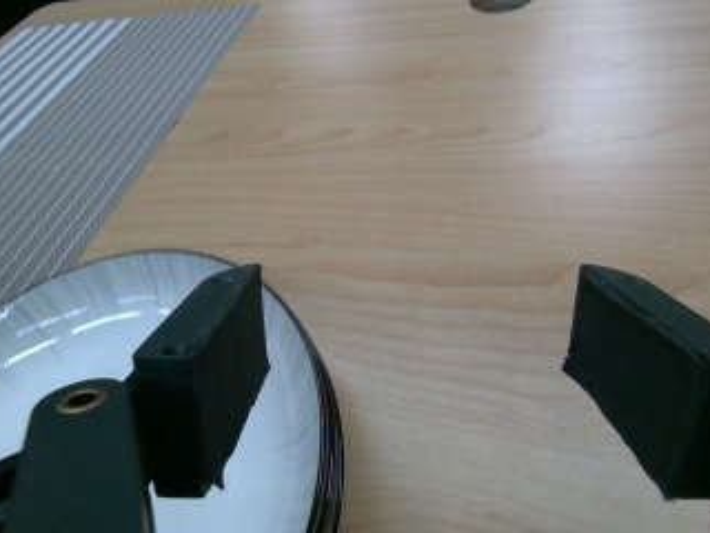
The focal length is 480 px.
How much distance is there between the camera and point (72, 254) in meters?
0.30

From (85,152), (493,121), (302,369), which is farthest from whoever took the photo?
(85,152)

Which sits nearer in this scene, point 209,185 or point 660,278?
point 660,278

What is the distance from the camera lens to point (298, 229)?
0.874 feet

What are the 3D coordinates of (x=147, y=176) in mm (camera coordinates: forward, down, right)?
(330, -60, -139)

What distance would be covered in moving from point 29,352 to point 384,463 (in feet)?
0.51

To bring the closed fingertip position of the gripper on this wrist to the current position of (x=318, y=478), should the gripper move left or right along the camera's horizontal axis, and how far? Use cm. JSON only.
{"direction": "left", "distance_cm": 2.5}

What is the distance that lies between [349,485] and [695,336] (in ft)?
0.47

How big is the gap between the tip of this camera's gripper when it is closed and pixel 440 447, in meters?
0.09

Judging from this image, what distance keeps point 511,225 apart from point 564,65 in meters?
0.14

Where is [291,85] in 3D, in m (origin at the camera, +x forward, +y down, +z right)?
(0.360, -0.134, -0.046)

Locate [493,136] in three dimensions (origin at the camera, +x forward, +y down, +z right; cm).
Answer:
(27.5, -7.5, 8.0)

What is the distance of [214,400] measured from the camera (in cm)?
7.8

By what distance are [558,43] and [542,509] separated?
0.29m

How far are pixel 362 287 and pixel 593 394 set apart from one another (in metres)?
0.15

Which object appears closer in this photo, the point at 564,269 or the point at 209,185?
the point at 564,269

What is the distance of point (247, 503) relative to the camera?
17.1 cm

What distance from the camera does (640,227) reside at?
21.6 centimetres

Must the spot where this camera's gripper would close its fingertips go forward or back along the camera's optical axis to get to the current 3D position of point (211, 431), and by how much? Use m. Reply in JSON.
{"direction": "back", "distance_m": 0.035}

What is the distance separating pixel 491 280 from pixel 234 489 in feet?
0.45

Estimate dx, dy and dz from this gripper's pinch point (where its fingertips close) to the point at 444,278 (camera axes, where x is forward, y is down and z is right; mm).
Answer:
(113, -1, 28)

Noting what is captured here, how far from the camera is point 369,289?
231mm

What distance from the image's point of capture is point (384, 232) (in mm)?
251

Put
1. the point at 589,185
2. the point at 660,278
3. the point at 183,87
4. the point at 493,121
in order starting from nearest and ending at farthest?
the point at 660,278 < the point at 589,185 < the point at 493,121 < the point at 183,87

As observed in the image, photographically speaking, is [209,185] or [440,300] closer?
[440,300]

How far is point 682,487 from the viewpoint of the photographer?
6.9cm

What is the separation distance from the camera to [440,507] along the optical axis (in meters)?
0.17
